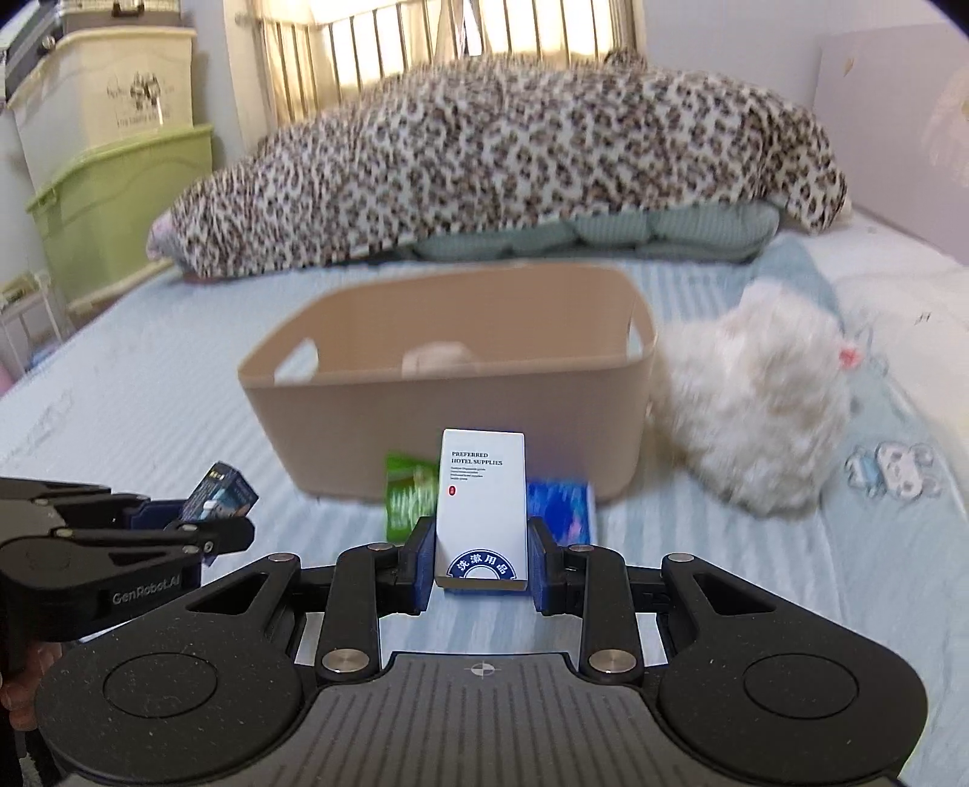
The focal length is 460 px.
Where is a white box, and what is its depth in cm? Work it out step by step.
Position in the image: (482, 505)
Opposite edges: (437, 509), (526, 511)
Apparent size = √((526 − 437)² + (511 − 509)²) = 89 px
True size ≈ 2.8 cm
Distance = focal length × true size ÷ apparent size = 460 × 2.8 ÷ 89 = 14.5 cm
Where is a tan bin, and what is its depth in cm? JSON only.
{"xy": [449, 417], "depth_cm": 26.7}
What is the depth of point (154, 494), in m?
0.365
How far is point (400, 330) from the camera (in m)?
0.456
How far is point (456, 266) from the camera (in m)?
0.778
